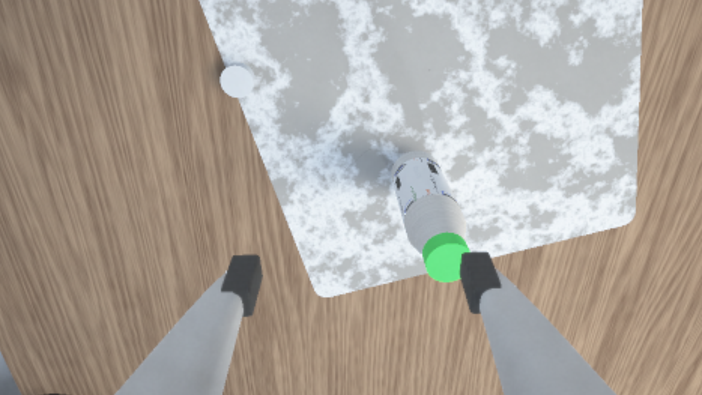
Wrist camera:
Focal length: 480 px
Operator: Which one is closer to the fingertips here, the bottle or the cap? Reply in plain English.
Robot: The bottle is nearer.
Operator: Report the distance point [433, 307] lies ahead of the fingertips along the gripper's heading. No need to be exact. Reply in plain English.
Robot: About 249 mm along the axis.
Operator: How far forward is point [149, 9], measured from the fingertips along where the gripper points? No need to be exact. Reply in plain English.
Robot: Point [149, 9] is 246 mm ahead.
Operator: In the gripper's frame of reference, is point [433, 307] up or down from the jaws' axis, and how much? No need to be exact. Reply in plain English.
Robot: Jog 253 mm down.
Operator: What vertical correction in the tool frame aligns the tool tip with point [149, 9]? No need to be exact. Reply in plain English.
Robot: About 38 mm up.
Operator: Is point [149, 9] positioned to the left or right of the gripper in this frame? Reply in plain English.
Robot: Confirmed: left.
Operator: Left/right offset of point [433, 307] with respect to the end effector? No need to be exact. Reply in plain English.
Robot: 78 mm right, more or less.
